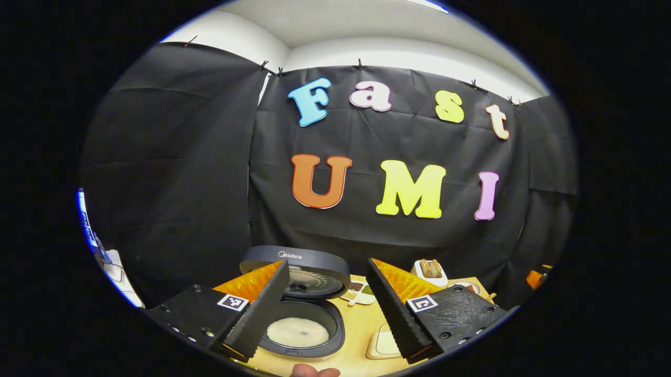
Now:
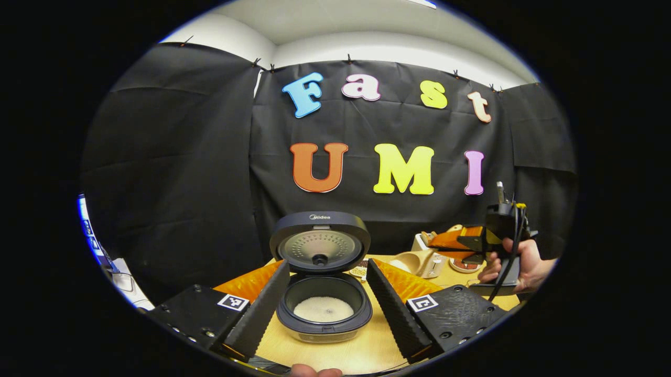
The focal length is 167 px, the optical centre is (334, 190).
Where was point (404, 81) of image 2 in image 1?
[418, 90]
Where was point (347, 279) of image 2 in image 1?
[326, 307]
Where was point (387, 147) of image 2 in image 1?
[394, 164]
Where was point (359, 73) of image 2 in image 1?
[370, 80]
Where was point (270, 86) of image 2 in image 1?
[276, 91]
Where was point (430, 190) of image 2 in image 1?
[437, 214]
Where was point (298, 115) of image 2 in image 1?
[302, 123]
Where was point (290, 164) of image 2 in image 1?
[290, 176]
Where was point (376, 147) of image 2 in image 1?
[383, 164]
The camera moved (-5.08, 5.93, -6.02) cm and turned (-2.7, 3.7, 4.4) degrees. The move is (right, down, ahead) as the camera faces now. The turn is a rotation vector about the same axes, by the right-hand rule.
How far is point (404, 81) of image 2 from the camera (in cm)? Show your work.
Match in image 1: (418, 90)
Lens distortion: too large to triangulate
Estimated depth: about 77.3 cm
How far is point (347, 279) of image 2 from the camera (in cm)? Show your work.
Match in image 1: (326, 307)
Lens distortion: too large to triangulate
Estimated depth: about 37.9 cm
